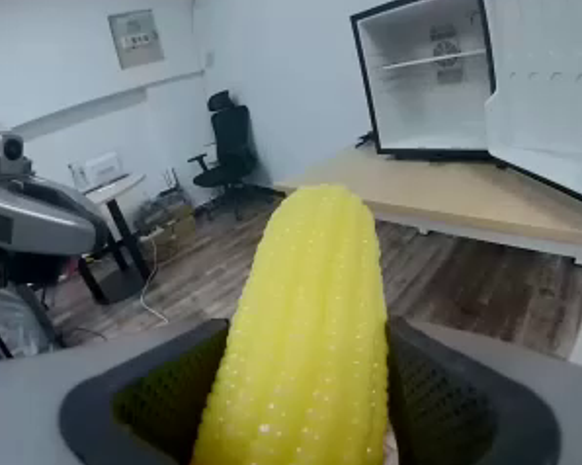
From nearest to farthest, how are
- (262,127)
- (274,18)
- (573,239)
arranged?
(573,239) < (274,18) < (262,127)

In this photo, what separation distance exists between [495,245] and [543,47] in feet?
4.424

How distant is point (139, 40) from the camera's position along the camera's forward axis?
2.297 m

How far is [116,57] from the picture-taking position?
87.55 inches

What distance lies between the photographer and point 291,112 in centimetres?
224.8

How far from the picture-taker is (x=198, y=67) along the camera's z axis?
2.757m

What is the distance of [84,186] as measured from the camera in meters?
1.942

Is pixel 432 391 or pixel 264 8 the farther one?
pixel 264 8

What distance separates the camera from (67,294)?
224.3 centimetres

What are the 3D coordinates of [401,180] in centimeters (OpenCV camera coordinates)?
(30.5, -13.7, 77.0)

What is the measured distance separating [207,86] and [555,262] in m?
3.386

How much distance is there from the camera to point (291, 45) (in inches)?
73.26

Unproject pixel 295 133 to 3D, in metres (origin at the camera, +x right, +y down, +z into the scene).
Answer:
(0.037, -0.820, 2.360)

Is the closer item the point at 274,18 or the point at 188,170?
the point at 274,18

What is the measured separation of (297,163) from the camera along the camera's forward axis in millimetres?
2544

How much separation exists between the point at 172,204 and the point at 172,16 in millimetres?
1948

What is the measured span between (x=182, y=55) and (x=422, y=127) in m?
2.728
